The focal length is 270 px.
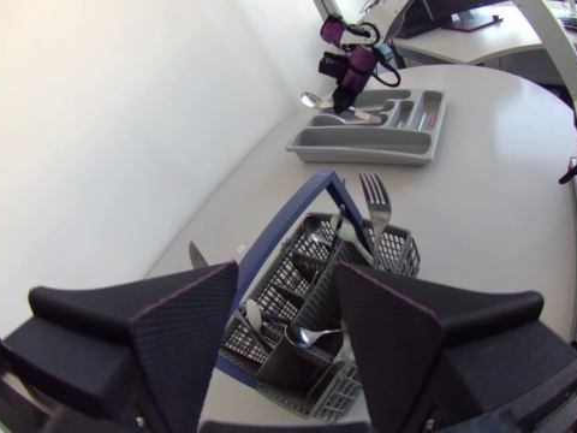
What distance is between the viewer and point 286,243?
0.347 m

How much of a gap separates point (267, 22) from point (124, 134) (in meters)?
0.684

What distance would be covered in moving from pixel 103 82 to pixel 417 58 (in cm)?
127.9

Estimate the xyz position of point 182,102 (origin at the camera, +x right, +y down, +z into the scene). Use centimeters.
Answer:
(-30.8, -32.4, 69.4)

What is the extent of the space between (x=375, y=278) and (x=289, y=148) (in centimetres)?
60.4

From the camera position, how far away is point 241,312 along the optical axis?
0.993ft

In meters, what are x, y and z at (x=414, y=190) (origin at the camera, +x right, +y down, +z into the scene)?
(0.229, -0.044, 0.459)

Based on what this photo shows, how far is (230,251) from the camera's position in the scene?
23.11 inches

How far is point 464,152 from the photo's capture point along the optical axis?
1.481 ft

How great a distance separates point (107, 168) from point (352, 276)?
69.8 centimetres

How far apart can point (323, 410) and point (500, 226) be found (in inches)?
13.81

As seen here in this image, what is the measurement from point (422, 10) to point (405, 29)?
0.159m

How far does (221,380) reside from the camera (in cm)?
37.6

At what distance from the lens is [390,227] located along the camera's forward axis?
0.950ft

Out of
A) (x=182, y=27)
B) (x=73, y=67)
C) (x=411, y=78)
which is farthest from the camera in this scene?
(x=411, y=78)

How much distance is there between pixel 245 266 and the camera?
0.687 feet

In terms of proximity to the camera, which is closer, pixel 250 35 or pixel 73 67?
pixel 73 67

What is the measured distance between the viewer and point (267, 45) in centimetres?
87.2

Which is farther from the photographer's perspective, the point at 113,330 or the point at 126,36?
the point at 126,36

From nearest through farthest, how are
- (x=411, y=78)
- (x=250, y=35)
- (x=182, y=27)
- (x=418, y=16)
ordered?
(x=182, y=27) < (x=411, y=78) < (x=250, y=35) < (x=418, y=16)

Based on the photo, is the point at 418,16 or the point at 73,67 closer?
the point at 73,67

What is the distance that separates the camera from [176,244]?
0.713 metres

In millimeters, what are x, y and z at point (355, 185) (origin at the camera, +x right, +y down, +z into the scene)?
(136, -62, 543)
